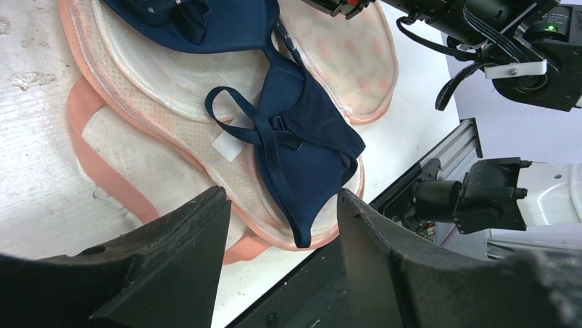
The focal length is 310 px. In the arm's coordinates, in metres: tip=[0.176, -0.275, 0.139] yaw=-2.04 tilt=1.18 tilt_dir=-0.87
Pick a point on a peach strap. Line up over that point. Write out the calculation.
Peach strap: at (85, 102)
Where the gripper would land: (172, 194)
Offset right in the image ≈ -0.064 m
Offset up in the image ≈ 0.060 m
Image right, in the arm's axes = (cos(yaw), sin(yaw)) = (cos(-2.04), sin(-2.04)) = (-0.452, -0.892)
Image up, in the arm's axes = (-sin(yaw), cos(yaw)) = (0.892, -0.452)
Move = offset right × image right + offset up × image up = -0.064 × (-0.452, -0.892) + 0.060 × (0.892, -0.452) = (0.082, 0.030) m
New position = tip + move = (0.176, -0.275) + (0.082, 0.030) = (0.258, -0.245) m
Length of the move = √(0.082² + 0.030²) = 0.087 m
Lined up to begin with (within 0.02 m)? 0.087 ≥ 0.02, so no
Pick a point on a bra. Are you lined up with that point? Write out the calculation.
Bra: at (213, 16)
Where the gripper would land: (172, 194)
Offset right in the image ≈ 0.010 m
Offset up in the image ≈ 0.139 m
Image right, in the arm's axes = (cos(yaw), sin(yaw)) = (cos(-2.04), sin(-2.04)) = (-0.452, -0.892)
Image up, in the arm's axes = (-sin(yaw), cos(yaw)) = (0.892, -0.452)
Move = offset right × image right + offset up × image up = 0.010 × (-0.452, -0.892) + 0.139 × (0.892, -0.452) = (0.119, -0.072) m
New position = tip + move = (0.176, -0.275) + (0.119, -0.072) = (0.295, -0.347) m
Length of the move = √(0.119² + (-0.072)²) = 0.139 m
Lined up (within 0.02 m)? 0.139 ≥ 0.02, so no
